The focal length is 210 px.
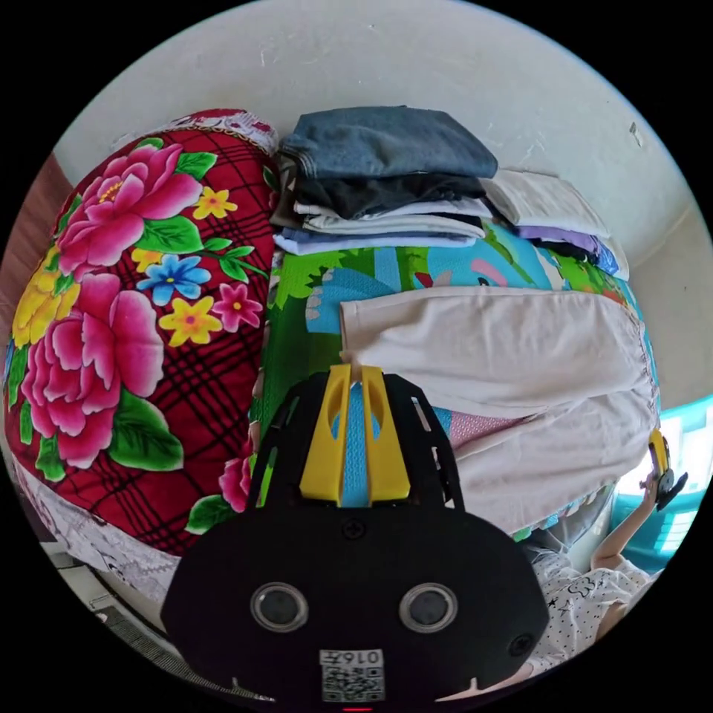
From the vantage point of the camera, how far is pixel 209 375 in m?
0.24

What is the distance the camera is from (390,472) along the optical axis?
2.60 inches

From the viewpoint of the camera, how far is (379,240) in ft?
1.41

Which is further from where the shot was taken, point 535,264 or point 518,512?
point 535,264

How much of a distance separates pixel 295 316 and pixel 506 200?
0.71 metres

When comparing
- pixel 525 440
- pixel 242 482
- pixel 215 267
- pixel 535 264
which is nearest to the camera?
pixel 242 482

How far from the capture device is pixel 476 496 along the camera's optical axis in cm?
29.4

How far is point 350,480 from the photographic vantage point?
30.8cm

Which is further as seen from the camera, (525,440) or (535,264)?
(535,264)

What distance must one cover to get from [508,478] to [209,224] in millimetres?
726

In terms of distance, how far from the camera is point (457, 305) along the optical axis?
39.3 centimetres

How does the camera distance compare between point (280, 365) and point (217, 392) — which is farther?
point (280, 365)

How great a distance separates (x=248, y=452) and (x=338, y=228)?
0.44 m

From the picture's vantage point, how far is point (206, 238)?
26.4 centimetres

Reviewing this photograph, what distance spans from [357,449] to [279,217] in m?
0.48

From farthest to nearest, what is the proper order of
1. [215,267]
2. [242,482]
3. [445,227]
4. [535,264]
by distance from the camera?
[535,264]
[445,227]
[215,267]
[242,482]

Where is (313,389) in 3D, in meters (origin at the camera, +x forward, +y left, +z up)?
(0.100, 0.022, -0.013)

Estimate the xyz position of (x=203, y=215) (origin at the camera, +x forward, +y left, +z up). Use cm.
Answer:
(25.9, 28.4, 26.7)

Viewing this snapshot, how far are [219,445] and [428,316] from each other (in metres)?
0.40

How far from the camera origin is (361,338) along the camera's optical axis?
1.204 feet

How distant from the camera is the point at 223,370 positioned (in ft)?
0.85

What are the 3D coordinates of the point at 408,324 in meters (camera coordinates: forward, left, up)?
(0.373, -0.089, 0.069)

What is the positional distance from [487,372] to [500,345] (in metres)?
0.07
